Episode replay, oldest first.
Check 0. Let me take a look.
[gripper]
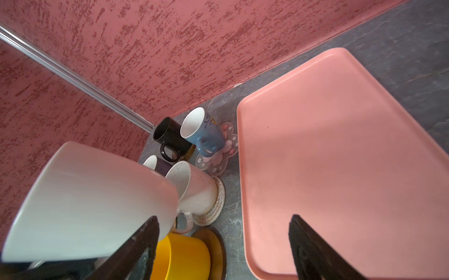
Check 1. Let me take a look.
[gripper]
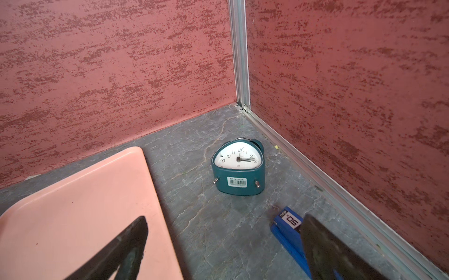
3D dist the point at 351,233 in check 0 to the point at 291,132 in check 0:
17 centimeters
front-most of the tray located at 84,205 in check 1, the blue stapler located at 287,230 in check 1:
the blue stapler
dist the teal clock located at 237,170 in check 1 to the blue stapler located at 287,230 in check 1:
9 centimeters
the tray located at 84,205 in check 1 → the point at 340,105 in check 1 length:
48 centimeters
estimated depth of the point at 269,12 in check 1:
32 centimeters
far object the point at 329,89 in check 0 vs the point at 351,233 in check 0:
the point at 329,89 in check 0
